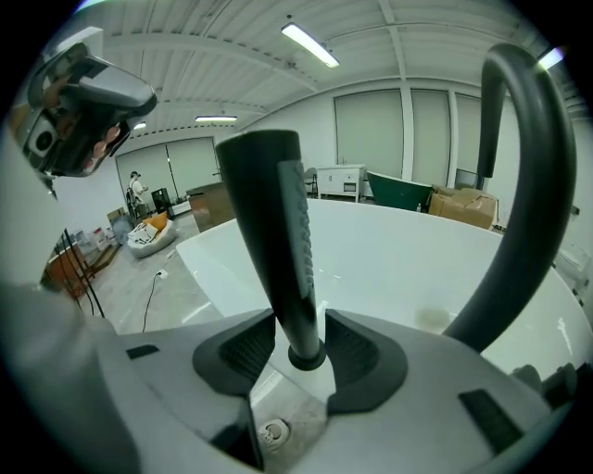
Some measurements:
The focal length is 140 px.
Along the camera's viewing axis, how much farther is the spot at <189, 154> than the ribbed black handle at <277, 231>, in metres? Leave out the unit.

3.74

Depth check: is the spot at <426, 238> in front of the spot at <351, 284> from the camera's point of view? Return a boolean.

true

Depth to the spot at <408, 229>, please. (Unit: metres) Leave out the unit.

0.55

